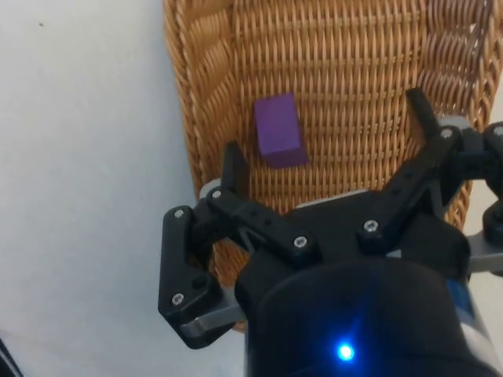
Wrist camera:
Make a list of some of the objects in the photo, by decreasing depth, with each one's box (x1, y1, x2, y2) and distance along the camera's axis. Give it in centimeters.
purple block: [254, 93, 308, 168], 33.9 cm
brown wicker basket: [165, 0, 503, 213], 33.1 cm

